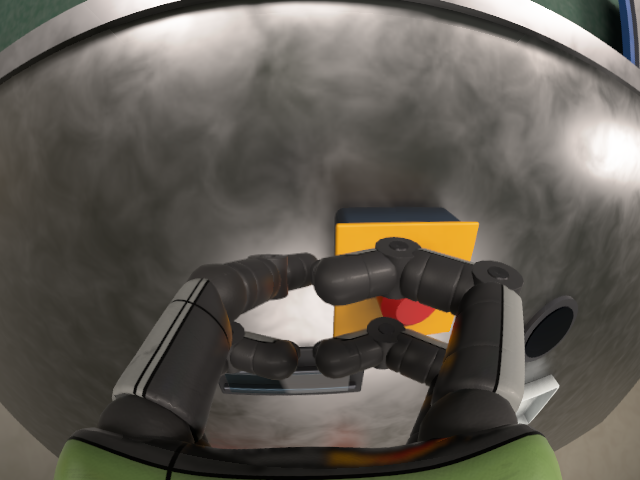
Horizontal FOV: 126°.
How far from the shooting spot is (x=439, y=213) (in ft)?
0.72

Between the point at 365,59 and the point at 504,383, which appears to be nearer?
the point at 504,383

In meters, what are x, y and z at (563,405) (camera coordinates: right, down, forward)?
(0.665, 0.452, 0.504)

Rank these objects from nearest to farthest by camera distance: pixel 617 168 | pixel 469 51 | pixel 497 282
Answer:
pixel 497 282 → pixel 469 51 → pixel 617 168

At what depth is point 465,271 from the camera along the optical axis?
79mm

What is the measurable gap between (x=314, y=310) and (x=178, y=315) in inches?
8.92

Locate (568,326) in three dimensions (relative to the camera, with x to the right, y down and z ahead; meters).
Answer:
(0.385, 0.134, 0.322)

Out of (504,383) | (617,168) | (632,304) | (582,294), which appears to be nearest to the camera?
(504,383)

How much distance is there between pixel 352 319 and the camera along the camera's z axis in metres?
0.22

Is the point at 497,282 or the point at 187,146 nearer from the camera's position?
the point at 497,282

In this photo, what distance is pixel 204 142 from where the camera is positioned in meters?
0.20

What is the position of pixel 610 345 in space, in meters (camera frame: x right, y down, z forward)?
(0.687, 0.249, 0.408)

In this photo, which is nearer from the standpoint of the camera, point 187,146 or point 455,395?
point 455,395

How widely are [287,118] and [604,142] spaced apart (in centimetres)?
36.0

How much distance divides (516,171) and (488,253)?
88mm

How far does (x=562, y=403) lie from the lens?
1.621 feet

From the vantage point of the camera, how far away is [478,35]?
173mm

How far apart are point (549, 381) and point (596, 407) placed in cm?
79.6

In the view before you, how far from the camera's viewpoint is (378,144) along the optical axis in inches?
8.39

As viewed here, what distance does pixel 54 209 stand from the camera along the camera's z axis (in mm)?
213

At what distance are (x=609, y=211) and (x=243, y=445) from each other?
67.5 centimetres

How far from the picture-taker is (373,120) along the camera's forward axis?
0.672ft

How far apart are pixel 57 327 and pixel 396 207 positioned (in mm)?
464
